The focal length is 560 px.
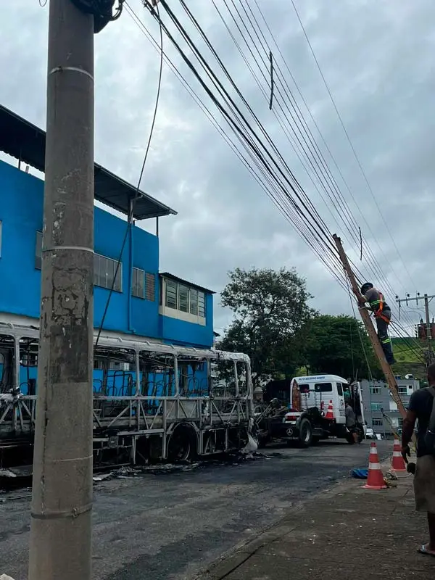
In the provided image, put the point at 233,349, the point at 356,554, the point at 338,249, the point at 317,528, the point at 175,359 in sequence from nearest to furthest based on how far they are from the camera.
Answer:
the point at 356,554 < the point at 317,528 < the point at 338,249 < the point at 175,359 < the point at 233,349

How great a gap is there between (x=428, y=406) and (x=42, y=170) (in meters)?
18.0

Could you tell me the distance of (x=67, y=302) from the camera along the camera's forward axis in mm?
2953

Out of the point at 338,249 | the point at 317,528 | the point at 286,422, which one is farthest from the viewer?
the point at 286,422

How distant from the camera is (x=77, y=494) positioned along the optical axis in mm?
2834

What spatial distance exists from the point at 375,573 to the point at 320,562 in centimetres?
52

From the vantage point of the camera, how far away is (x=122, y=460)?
1222 cm

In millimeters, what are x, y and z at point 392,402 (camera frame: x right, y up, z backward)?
(8803, -5668, -28156)

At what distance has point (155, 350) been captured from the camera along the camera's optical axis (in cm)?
1298

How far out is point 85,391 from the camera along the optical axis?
2.96 m

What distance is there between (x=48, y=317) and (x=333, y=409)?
19297 mm

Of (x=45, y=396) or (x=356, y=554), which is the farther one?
(x=356, y=554)

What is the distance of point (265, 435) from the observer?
18812 mm

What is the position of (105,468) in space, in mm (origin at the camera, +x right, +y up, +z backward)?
(-2328, -3715, -11641)

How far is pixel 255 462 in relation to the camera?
47.5 ft

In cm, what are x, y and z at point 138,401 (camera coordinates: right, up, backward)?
(-171, -242, -1219)

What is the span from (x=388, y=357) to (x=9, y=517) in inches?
269

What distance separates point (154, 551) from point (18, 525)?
2116 mm

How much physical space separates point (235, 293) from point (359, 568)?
25022 mm

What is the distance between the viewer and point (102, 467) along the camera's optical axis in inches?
447

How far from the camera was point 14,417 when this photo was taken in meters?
9.65

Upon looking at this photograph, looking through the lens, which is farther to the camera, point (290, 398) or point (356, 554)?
point (290, 398)

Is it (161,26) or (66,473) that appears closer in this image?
(66,473)
